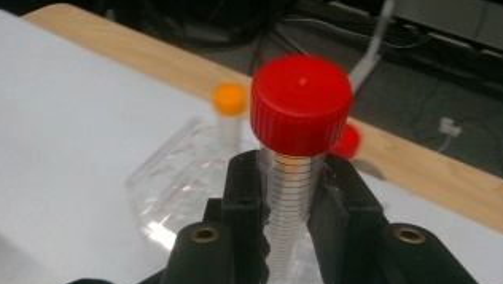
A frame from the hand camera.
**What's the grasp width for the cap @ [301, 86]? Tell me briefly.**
Something like 1.7 cm.

